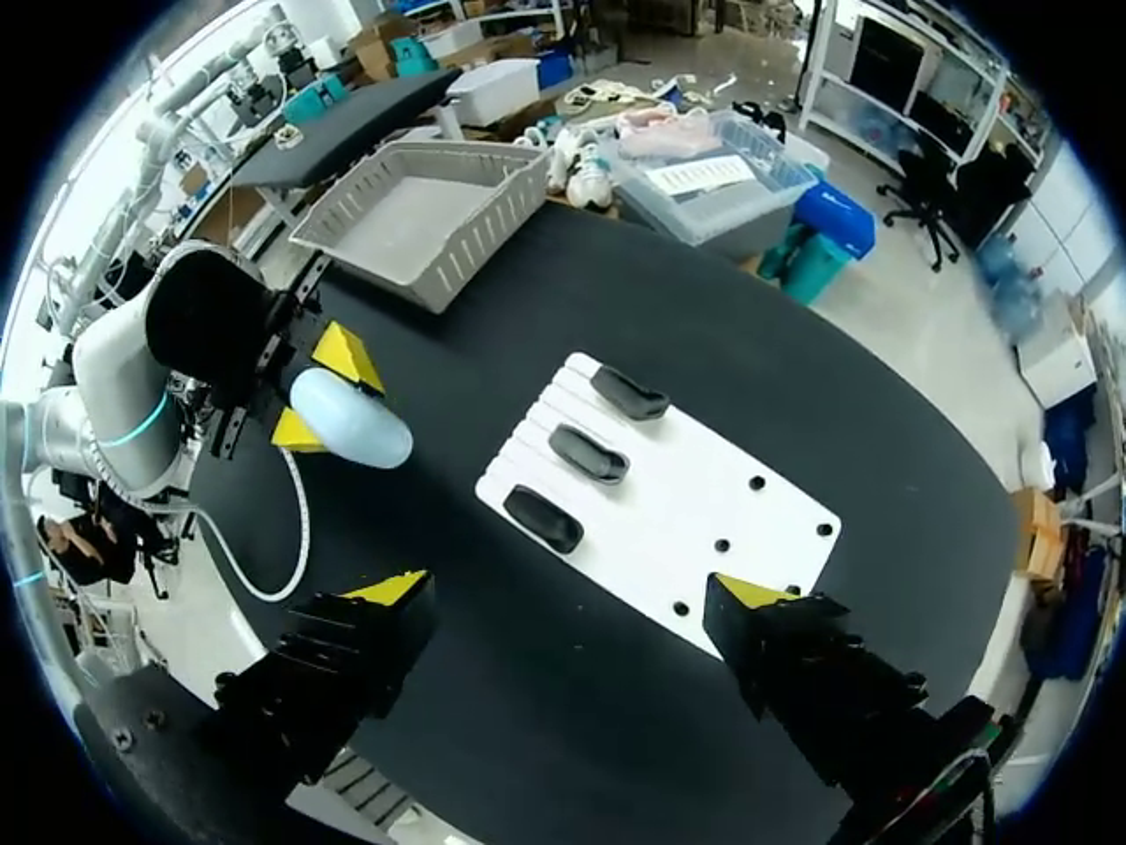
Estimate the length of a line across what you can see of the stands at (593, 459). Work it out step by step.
True span ~ 6.7 cm
Opposite edges: (550, 434), (623, 477)
Apparent span = sqrt((623 - 550)**2 + (477 - 434)**2) = 85 px
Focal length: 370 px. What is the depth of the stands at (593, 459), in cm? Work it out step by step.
Distance = focal length * true span / apparent span = 370 * 6.7 / 85 = 29.2 cm
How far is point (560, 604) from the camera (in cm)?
28.8
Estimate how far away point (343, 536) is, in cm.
32.7
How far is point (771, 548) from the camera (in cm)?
27.0
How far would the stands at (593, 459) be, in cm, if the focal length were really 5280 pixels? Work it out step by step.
Distance = focal length * true span / apparent span = 5280 * 6.7 / 85 = 416.2 cm
